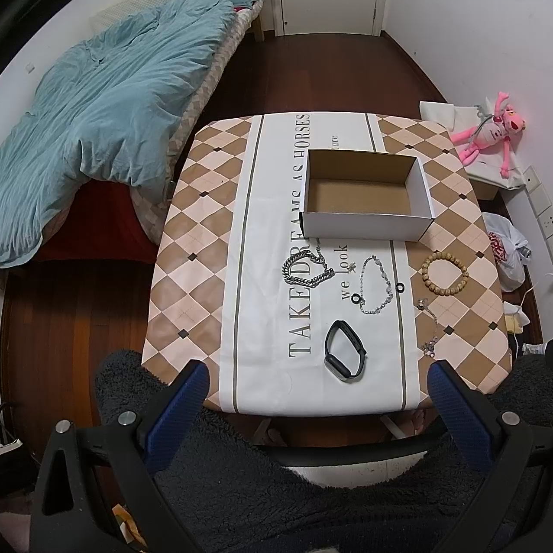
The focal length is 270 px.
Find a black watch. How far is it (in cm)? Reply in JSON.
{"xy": [332, 362], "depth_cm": 32.0}
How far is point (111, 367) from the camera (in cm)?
30.3
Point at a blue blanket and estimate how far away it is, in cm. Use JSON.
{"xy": [118, 127], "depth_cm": 33.2}
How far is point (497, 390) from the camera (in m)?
0.322
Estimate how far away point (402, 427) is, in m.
0.626
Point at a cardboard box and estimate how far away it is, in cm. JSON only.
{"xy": [373, 196], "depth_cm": 41.3}
